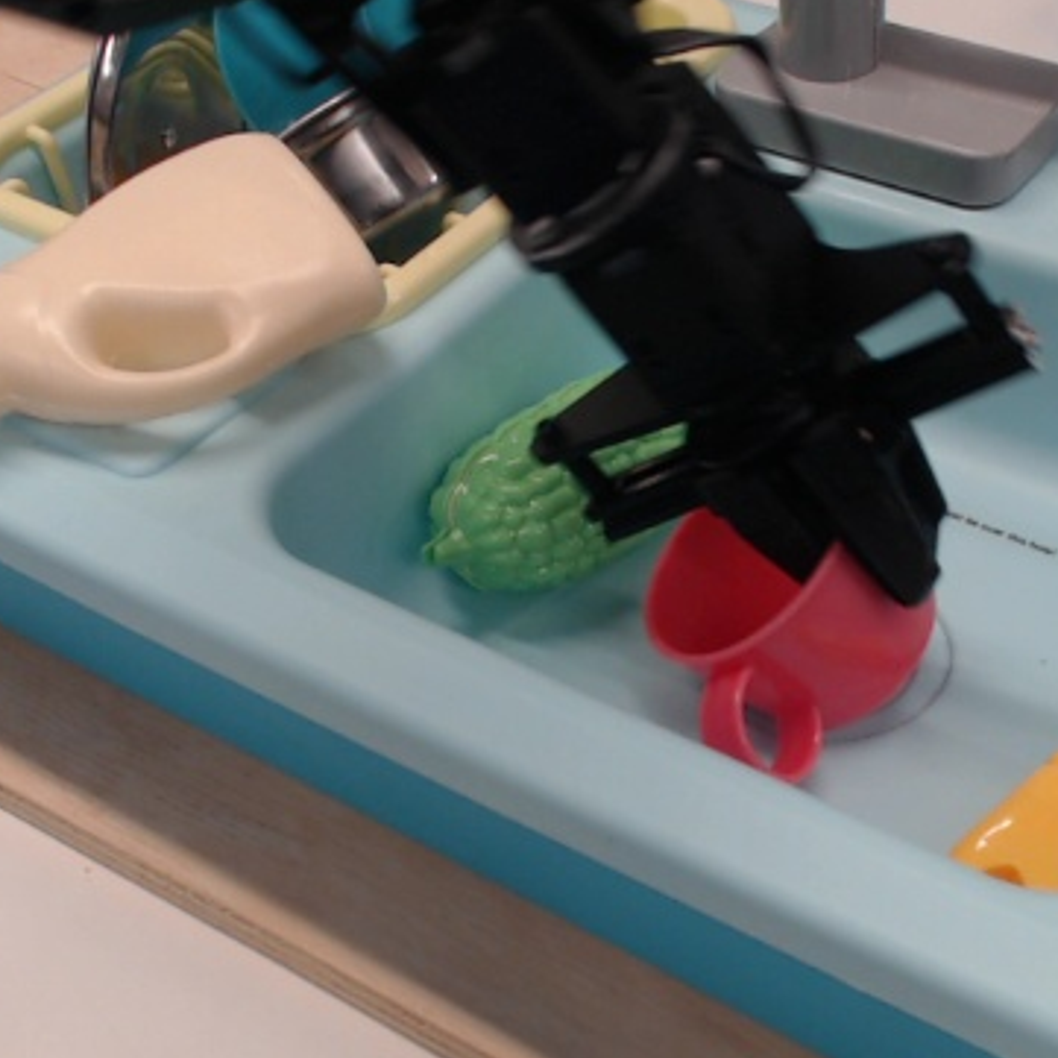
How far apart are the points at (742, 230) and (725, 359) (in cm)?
2.4
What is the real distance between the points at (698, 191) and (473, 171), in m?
0.041
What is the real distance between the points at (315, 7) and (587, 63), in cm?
4.6
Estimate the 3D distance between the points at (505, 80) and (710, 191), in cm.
4.6
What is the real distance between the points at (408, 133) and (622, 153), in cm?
3.7
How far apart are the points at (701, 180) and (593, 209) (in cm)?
2.6
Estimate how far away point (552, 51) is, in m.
0.293
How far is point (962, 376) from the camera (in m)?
0.333
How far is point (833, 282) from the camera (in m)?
0.336
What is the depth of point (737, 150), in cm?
33.8
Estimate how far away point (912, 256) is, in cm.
32.5
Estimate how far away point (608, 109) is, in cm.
30.0
